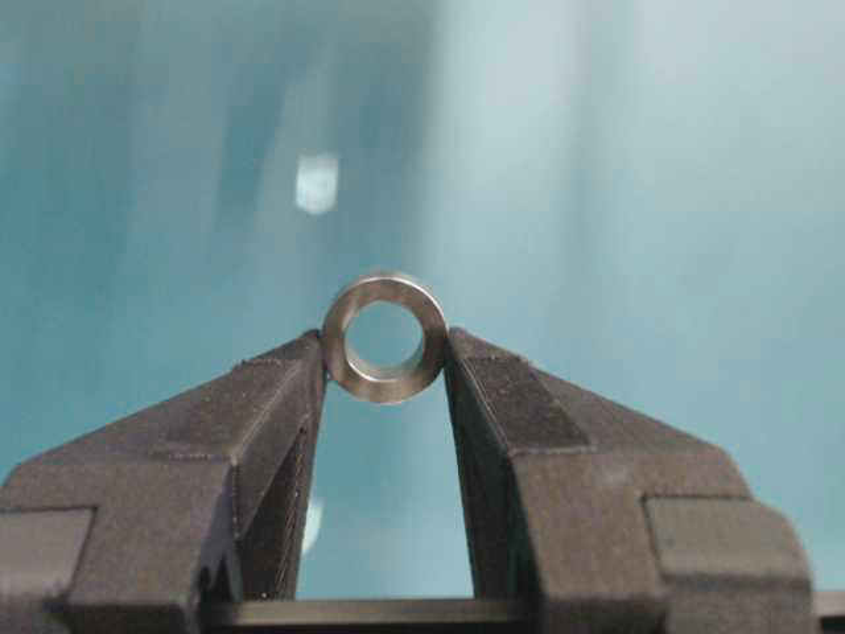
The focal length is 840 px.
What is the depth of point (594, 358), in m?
0.250
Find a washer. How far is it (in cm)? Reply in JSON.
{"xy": [383, 387], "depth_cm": 16.0}
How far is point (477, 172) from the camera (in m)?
0.259
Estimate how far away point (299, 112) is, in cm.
25.6
